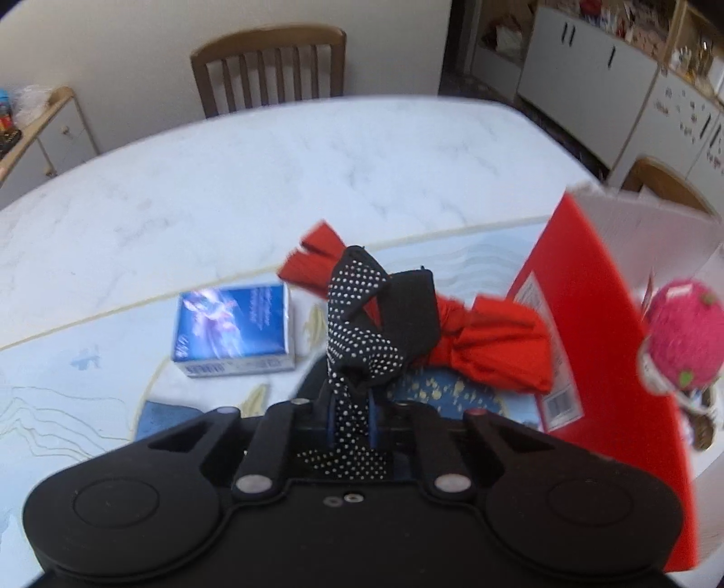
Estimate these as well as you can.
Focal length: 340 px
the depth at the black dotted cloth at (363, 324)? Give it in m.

approximately 0.139 m

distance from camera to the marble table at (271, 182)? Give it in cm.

approximately 31.0 cm

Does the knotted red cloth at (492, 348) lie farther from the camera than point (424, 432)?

yes

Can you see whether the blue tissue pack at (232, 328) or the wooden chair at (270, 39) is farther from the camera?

the wooden chair

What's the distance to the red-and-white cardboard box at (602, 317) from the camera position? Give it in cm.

approximately 13.7 cm

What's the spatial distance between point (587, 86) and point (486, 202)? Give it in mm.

approximately 2018 mm

